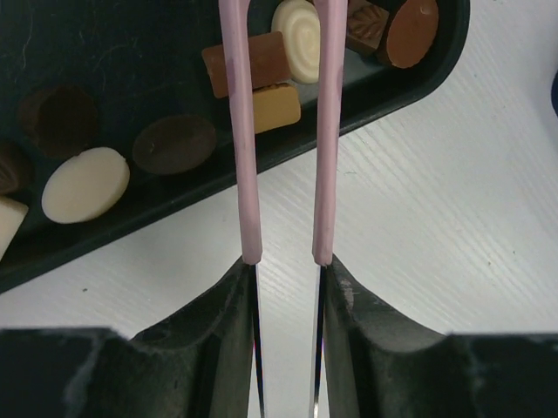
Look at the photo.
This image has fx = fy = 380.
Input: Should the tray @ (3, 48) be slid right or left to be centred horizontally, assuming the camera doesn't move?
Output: right
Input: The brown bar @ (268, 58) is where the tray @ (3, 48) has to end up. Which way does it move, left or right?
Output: right
